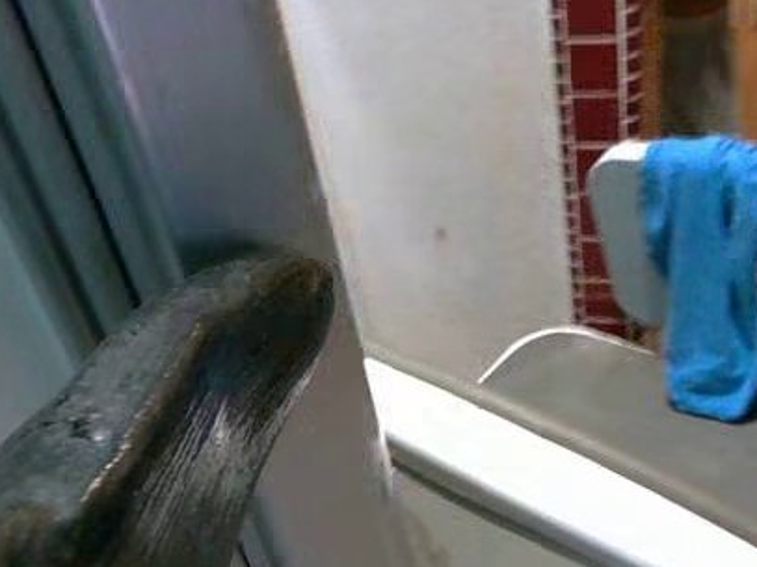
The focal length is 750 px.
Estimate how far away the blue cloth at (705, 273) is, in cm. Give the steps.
True size: about 21.7 cm
Edge pixels: (665, 390), (750, 144)
Size in pixels = sqrt((750 - 665)^2 + (390 - 144)^2) = 260 px
Depth = focal length * true size / size in pixels = 750 * 21.7 / 260 = 62.6 cm
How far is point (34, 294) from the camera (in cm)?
9.4
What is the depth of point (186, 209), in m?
0.092
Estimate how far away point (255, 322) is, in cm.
8.1
